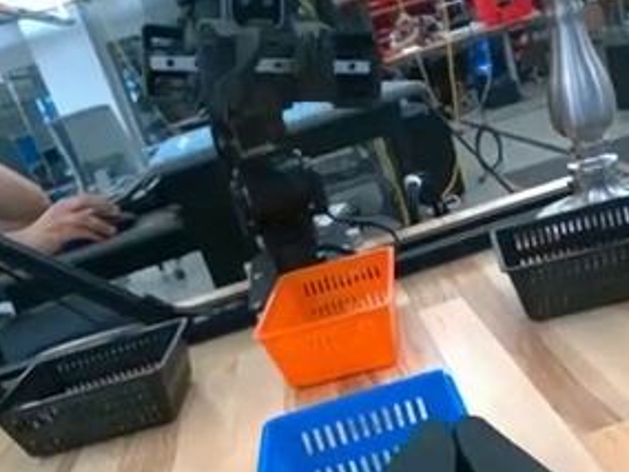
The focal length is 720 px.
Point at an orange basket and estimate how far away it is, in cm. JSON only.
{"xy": [324, 333], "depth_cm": 55.7}
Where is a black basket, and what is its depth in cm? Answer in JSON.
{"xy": [596, 255], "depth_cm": 54.1}
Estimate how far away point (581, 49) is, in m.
0.630
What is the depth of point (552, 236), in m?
0.643
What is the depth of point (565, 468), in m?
0.396
